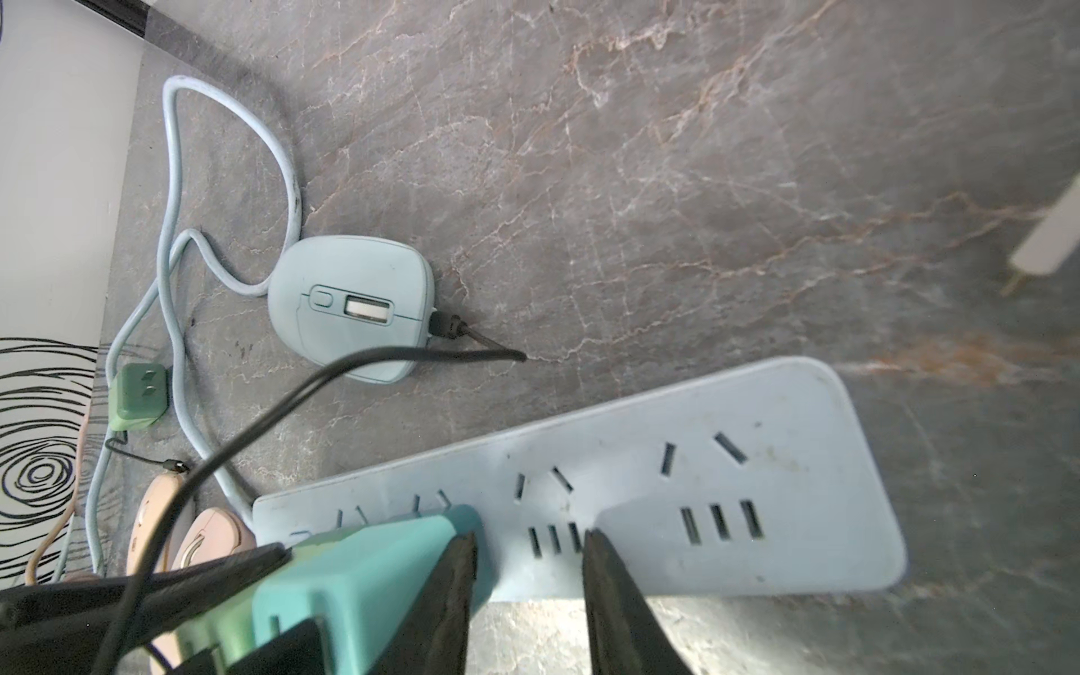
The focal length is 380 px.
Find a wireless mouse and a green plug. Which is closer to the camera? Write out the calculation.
Wireless mouse: at (350, 298), depth ~ 15.6 cm
Green plug: at (140, 392), depth ~ 30.4 cm
Compare the depths: 15.6 < 30.4
Closer: wireless mouse
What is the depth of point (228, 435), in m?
0.260
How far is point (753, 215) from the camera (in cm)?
11.1
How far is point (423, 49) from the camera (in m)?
0.193
